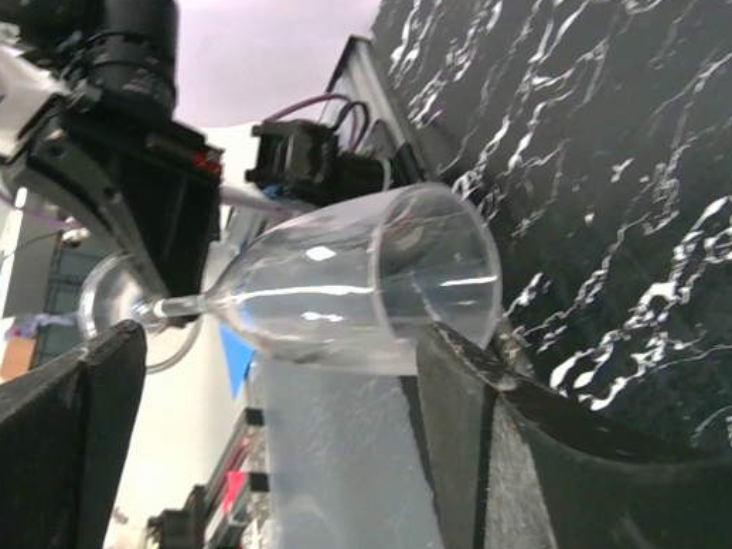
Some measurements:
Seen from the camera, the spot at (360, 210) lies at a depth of 17.2 centimetres.
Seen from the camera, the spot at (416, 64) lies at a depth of 65.8 centimetres.
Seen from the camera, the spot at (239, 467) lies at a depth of 94.4 centimetres.
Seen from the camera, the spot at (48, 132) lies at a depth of 28.0 centimetres.
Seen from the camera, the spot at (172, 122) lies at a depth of 32.2 centimetres.
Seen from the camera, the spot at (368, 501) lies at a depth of 59.4 centimetres.
